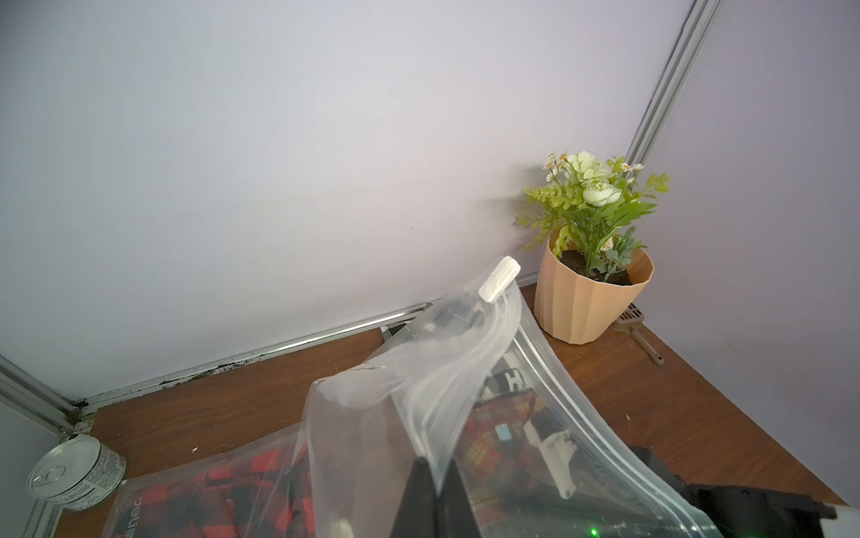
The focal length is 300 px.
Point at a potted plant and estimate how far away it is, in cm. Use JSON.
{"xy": [592, 197], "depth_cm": 47.4}
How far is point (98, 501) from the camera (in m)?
0.42
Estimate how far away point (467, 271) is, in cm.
72.5
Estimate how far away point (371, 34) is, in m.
0.39
